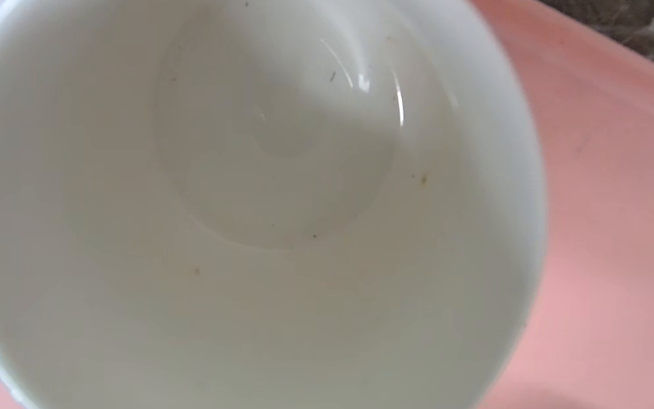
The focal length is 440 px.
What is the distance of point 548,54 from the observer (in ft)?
0.436

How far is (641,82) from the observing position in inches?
5.30

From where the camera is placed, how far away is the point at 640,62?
128mm

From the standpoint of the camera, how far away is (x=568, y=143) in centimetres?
14.6

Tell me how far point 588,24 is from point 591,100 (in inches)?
0.87

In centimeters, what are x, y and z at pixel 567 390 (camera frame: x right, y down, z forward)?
(9.0, 6.5, 17.9)

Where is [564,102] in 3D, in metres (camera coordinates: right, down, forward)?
(0.072, -0.030, 0.140)

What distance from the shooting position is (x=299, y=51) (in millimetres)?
117

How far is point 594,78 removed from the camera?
0.448 feet

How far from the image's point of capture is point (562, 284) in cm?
16.4

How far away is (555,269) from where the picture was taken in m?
0.162

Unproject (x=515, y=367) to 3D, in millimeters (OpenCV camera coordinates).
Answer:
(69, 56, 174)

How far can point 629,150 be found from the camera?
0.485 feet
